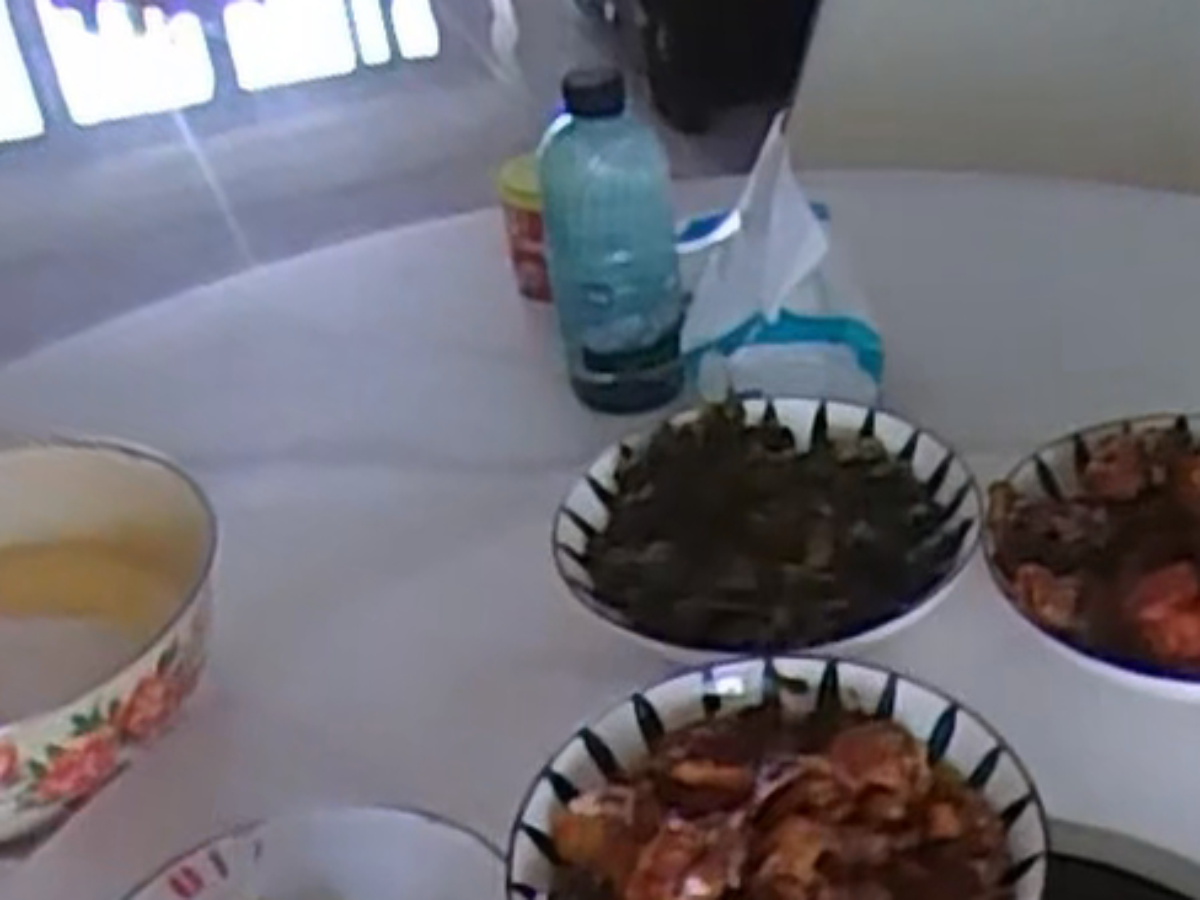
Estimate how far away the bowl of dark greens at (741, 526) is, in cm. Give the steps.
Edges: (552, 546), (983, 506)
Actual size: about 18.6 cm
Size in pixels = sqrt((983 - 552)^2 + (546 - 506)^2) = 433 px
Focal length: about 1730 px
Distance = focal length * actual size / size in pixels = 1730 * 18.6 / 433 = 74.3 cm
